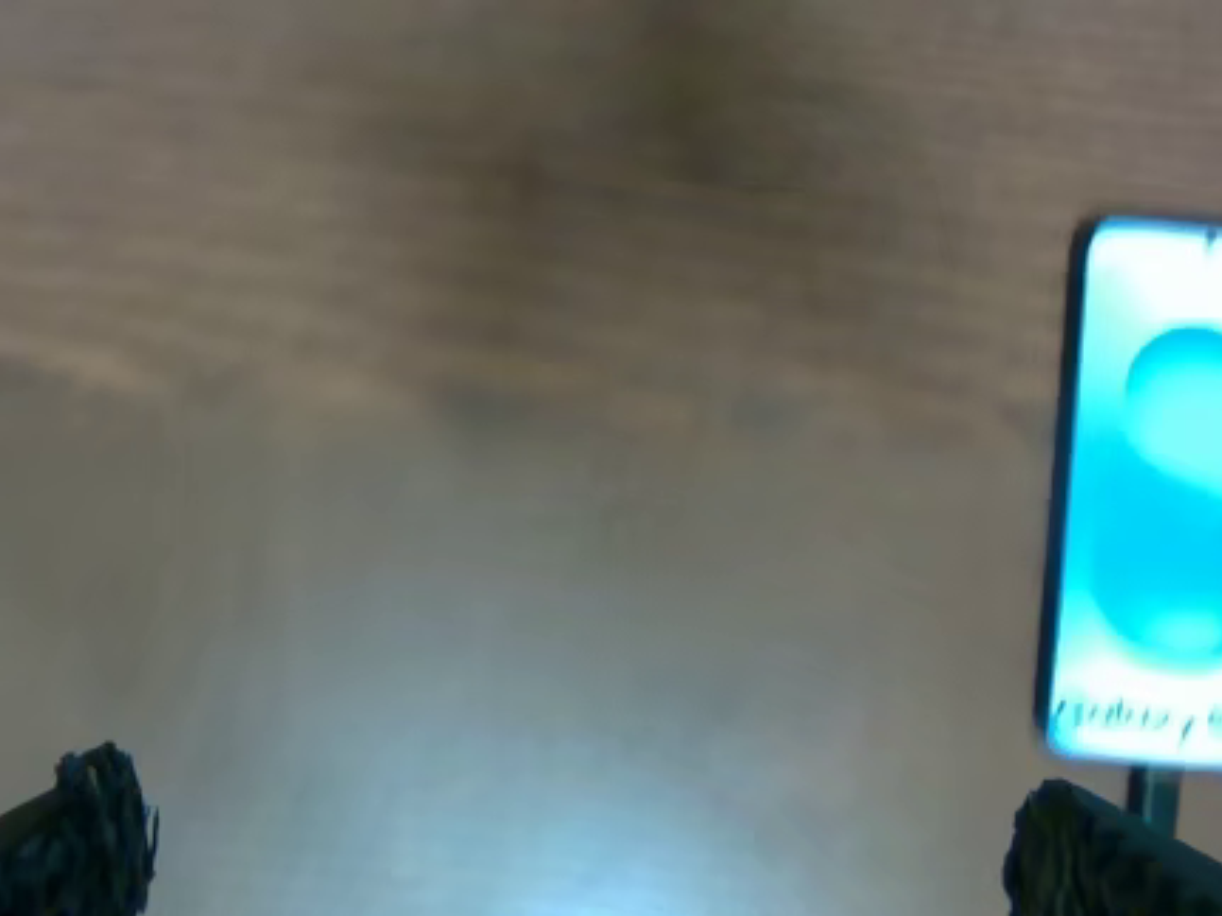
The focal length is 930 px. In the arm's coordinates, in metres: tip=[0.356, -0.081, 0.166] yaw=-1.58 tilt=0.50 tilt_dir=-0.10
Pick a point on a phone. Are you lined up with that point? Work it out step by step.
Phone: pixel (1175, 611)
Where the gripper would land: (545, 654)
Gap right in the image ≈ 0.183 m
Gap up in the image ≈ 0.015 m
Image right, in the arm's axes = (cos(yaw), sin(yaw)) = (cos(-1.58), sin(-1.58)) = (-0.009, -1.000)
Image up, in the arm's axes = (-sin(yaw), cos(yaw)) = (1.000, -0.009)
Move = gap right × image right + gap up × image up = 0.183 × (-0.009, -1.000) + 0.015 × (1.000, -0.009) = (0.013, -0.183) m
Target = tip + move = (0.356, -0.081) + (0.013, -0.183) = (0.369, -0.264) m
Length of the move = √(0.013² + (-0.183)²) = 0.183 m
Lined up (within 0.02 m)? 0.183 ≥ 0.02, so no
